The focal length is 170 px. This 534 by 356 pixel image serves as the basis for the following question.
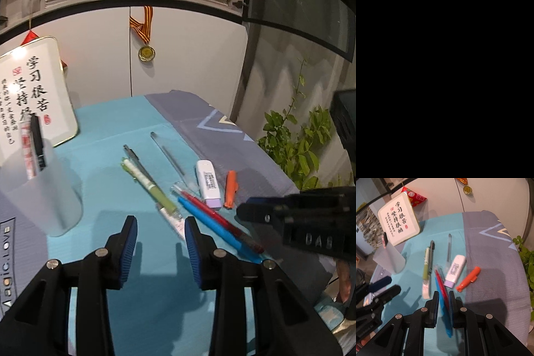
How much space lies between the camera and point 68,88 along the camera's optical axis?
449mm

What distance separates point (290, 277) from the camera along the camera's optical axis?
0.152 m

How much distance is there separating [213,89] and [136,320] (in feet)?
2.794

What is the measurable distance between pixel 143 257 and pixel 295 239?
0.145m

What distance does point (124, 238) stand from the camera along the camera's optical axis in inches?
3.49

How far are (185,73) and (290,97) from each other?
477mm

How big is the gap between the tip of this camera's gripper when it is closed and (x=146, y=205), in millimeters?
82

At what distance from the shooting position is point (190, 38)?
489 mm

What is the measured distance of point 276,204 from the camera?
132mm

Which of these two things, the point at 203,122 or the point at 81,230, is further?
the point at 203,122

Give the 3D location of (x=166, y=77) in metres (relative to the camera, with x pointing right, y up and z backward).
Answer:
(-0.036, 0.405, -0.595)

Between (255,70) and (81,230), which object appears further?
(255,70)

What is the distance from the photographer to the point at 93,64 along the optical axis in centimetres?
43.5

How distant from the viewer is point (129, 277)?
0.479 feet

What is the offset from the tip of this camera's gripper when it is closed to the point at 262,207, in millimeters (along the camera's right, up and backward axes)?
(90, 9, -9)

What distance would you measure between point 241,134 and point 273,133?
284mm

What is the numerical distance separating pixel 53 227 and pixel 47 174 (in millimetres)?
73

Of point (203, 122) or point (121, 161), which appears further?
point (203, 122)

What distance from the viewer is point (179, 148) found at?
28.9 cm

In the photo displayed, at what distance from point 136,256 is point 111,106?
0.368 metres

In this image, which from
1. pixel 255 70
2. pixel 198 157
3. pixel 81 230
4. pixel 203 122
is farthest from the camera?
pixel 255 70

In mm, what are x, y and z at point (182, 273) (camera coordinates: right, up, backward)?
(6, -100, -156)

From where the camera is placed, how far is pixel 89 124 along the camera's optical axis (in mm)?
318

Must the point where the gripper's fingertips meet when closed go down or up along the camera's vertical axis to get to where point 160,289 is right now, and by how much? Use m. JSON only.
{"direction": "down", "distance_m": 0.076}

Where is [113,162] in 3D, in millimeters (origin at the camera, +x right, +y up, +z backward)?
(-102, 25, -251)

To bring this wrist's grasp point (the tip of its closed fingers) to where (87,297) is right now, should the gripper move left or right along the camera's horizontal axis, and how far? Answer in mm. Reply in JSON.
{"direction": "left", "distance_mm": 21}

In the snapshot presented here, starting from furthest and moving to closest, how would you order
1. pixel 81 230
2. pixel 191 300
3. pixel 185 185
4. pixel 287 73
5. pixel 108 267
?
pixel 287 73 > pixel 185 185 > pixel 81 230 > pixel 191 300 > pixel 108 267
